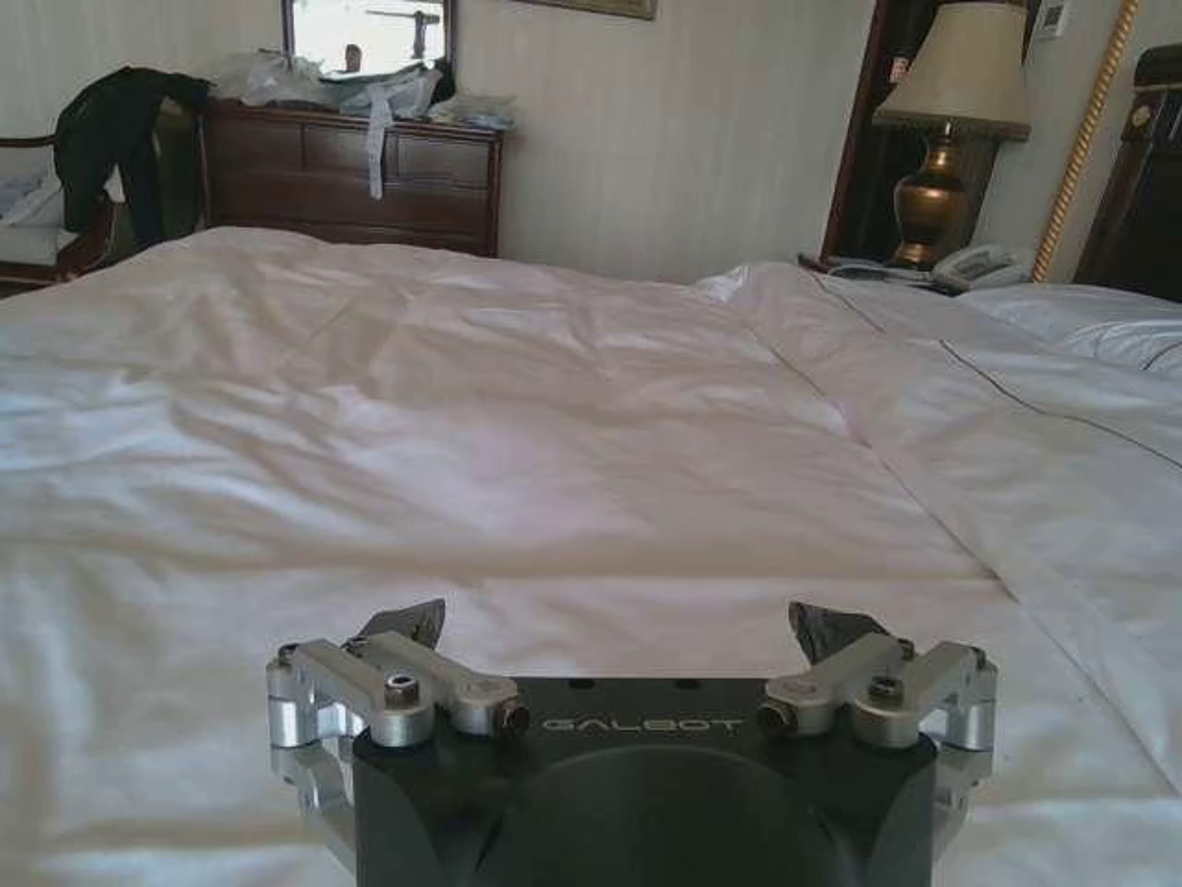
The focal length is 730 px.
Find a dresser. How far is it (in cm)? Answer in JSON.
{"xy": [353, 176], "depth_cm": 284.9}
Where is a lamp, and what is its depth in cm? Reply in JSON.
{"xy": [952, 111], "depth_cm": 201.1}
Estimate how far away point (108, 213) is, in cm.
258.7
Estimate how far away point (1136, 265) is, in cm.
167.6
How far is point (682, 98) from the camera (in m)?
3.276
